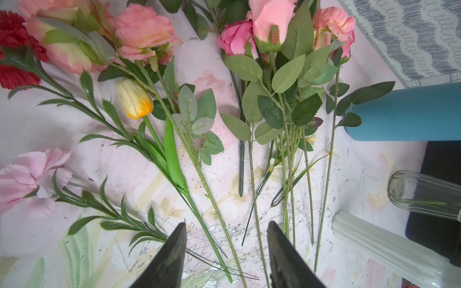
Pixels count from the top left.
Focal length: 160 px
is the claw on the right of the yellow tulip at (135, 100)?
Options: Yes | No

Yes

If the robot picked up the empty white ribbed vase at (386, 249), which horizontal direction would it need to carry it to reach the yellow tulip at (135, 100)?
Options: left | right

left

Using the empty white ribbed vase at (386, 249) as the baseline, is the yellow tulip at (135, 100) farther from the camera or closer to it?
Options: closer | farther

closer

